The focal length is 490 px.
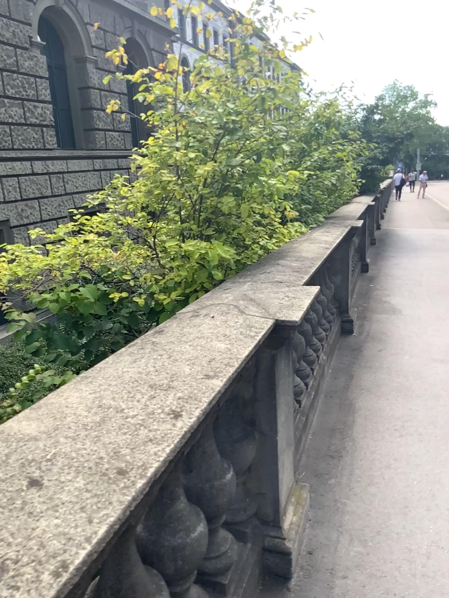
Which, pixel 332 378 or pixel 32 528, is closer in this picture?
pixel 32 528

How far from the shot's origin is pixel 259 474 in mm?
1888

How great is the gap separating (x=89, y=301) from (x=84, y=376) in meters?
1.73

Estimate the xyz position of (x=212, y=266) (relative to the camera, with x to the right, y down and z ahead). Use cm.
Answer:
(-5, -13, 250)

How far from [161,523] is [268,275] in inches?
47.7

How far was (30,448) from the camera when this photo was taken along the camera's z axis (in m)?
0.78

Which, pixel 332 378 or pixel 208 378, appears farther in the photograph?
pixel 332 378

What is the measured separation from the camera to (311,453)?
273cm

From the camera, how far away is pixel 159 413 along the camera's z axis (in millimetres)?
927

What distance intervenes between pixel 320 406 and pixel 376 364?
929 mm

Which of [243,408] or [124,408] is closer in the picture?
[124,408]

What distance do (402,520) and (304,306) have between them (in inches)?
45.1

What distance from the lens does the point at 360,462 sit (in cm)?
261

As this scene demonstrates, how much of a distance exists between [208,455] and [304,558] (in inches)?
32.6

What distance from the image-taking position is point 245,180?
260 cm

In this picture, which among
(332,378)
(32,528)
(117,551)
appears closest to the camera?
(32,528)

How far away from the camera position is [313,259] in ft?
8.57

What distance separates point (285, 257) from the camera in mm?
2656

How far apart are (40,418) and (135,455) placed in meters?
0.23

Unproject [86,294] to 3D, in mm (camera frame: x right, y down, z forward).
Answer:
(-774, 11, 2783)

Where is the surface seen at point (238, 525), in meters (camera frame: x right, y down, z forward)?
(0.05, 0.81, 1.72)

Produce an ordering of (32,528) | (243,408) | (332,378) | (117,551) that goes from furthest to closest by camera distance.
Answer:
(332,378) > (243,408) > (117,551) > (32,528)

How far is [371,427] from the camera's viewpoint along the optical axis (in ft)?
9.74
